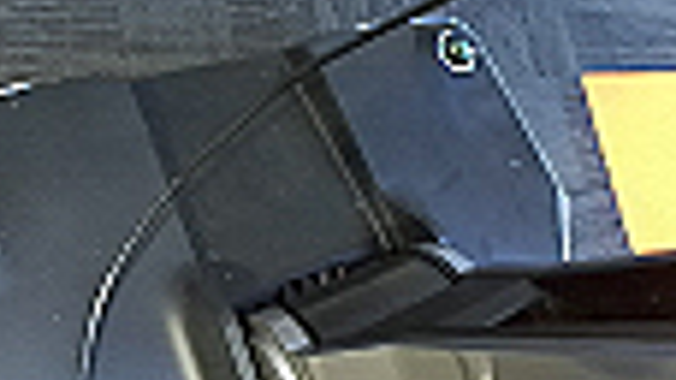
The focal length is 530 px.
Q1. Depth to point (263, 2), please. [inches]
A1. 32.8 in

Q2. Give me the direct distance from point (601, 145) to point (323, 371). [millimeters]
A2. 1050 mm

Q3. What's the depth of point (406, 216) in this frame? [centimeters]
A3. 52.4 cm

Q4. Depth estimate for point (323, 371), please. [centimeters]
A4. 32.8 cm

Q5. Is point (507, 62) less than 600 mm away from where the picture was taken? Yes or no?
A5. No

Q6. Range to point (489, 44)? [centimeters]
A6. 105.9 cm

